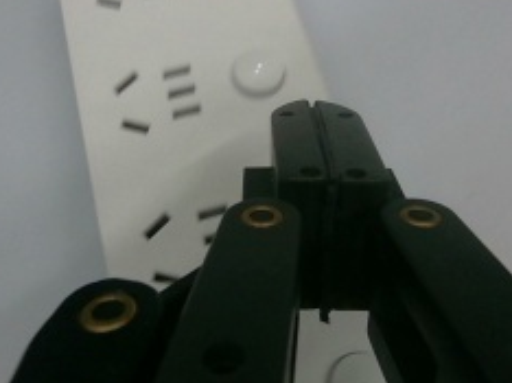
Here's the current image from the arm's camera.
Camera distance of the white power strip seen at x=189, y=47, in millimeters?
Depth: 136 millimeters.
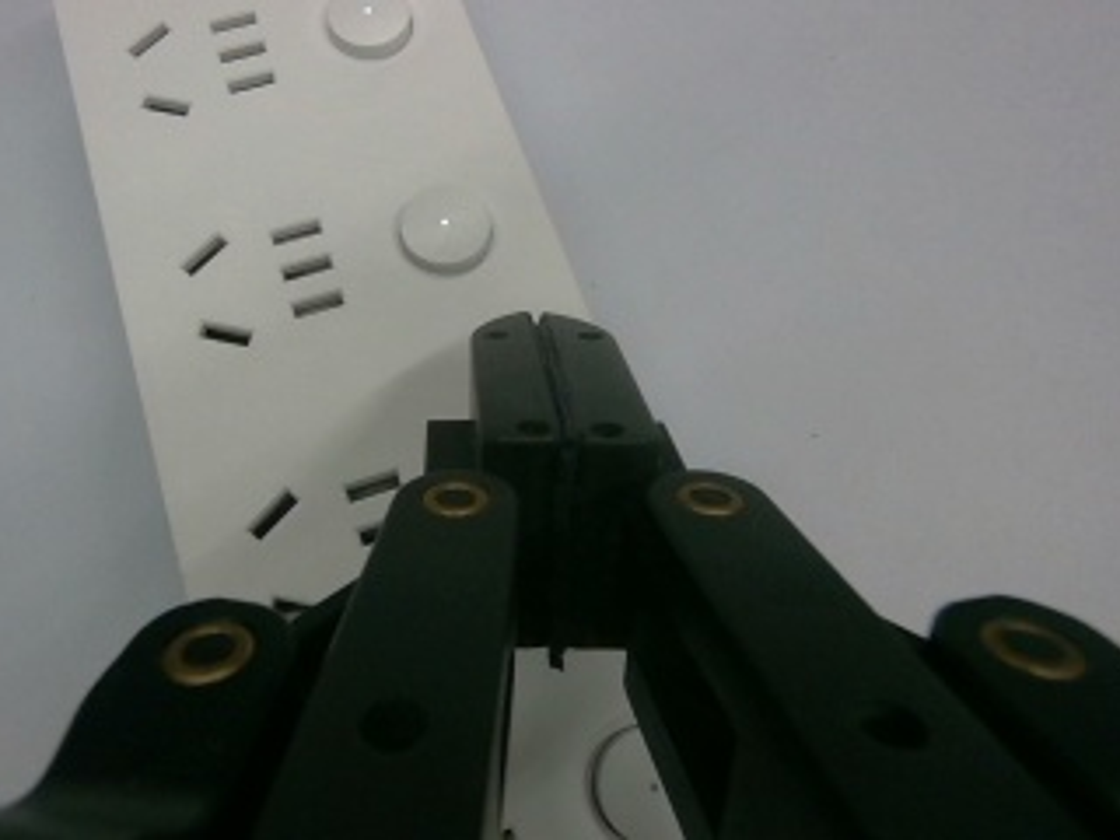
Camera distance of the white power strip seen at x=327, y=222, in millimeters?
Depth: 119 millimeters.
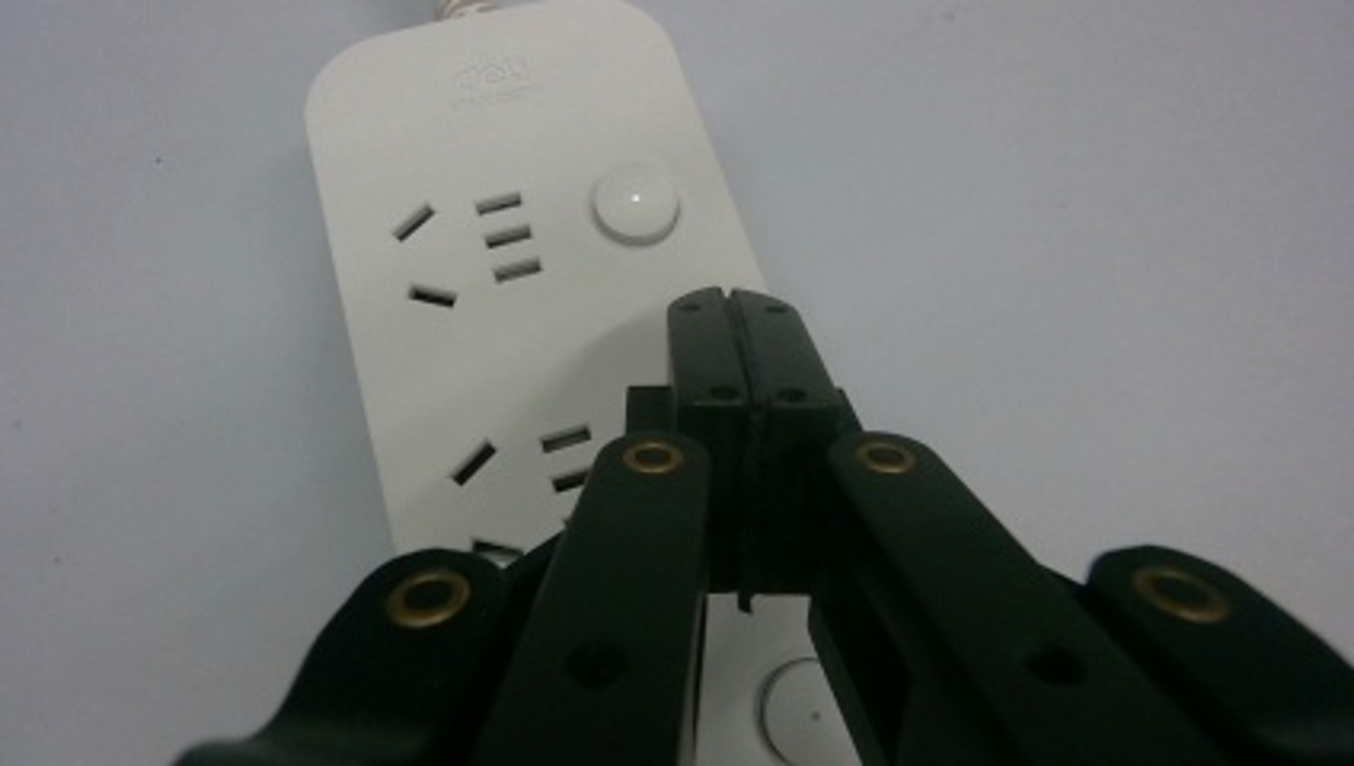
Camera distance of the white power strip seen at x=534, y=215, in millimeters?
Depth: 116 millimeters.
